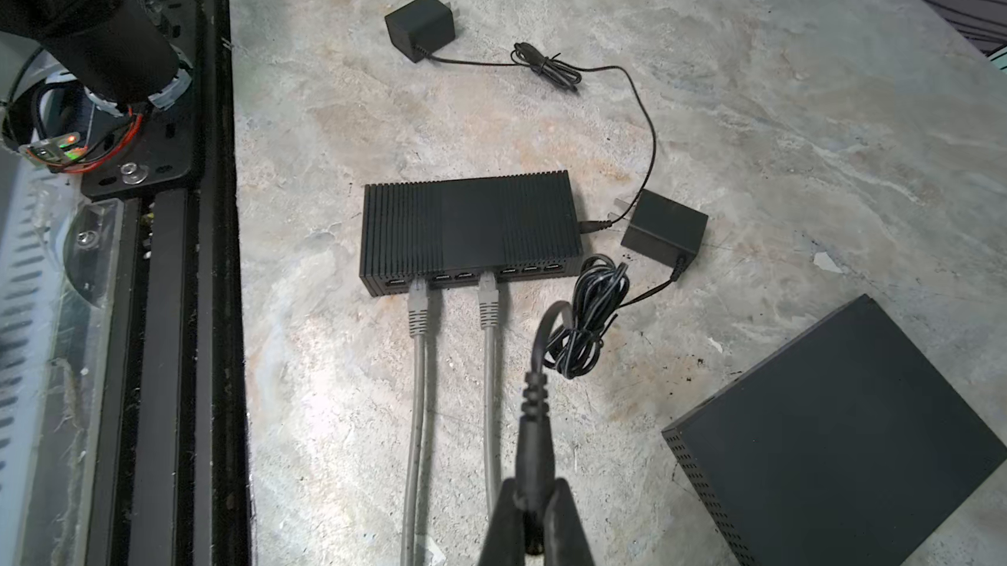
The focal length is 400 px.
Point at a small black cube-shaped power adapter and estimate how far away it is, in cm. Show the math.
Position in the image: (665, 231)
Opposite edges: (630, 219), (699, 248)
Apparent span = √((699 − 630)² + (248 − 219)²) = 75 px
Actual span ≈ 4.8 cm
Depth = focal length × actual span / apparent span = 400 × 4.8 / 75 = 25.6 cm
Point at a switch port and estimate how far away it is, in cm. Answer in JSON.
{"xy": [528, 271], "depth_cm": 26.6}
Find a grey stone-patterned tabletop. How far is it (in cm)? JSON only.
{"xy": [748, 108], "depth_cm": 35.8}
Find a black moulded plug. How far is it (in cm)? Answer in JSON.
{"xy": [532, 439], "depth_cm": 8.3}
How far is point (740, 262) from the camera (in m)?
0.29
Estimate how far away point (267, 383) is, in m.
0.24
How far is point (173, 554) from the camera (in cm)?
20.2
